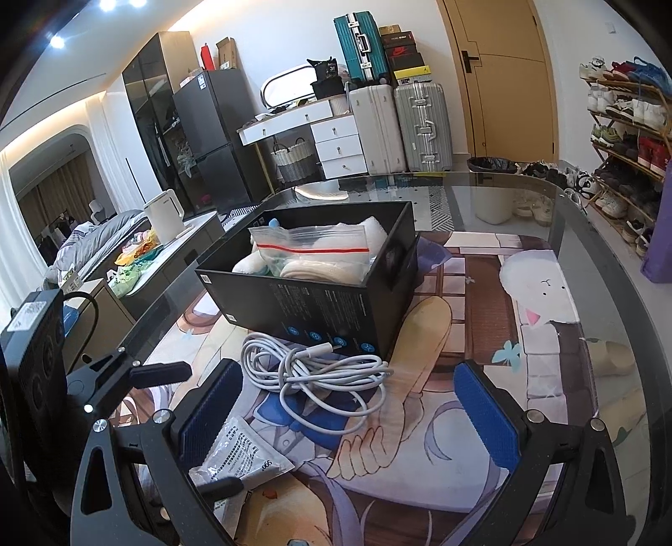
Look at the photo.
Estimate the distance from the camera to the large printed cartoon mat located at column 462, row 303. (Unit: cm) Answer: That's 21.0 centimetres.
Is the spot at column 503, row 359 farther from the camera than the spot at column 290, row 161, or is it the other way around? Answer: The spot at column 290, row 161 sits farther back.
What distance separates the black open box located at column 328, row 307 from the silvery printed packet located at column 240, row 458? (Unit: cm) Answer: Estimated: 12.1 centimetres.
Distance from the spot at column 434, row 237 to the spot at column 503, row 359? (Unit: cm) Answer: approx 18.0 centimetres
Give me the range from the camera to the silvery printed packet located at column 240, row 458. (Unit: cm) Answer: Around 13.4 centimetres.
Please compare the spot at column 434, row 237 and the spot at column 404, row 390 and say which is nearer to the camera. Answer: The spot at column 404, row 390 sits closer.
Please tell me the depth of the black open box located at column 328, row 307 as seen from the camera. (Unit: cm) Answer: 16.2 centimetres, roughly.
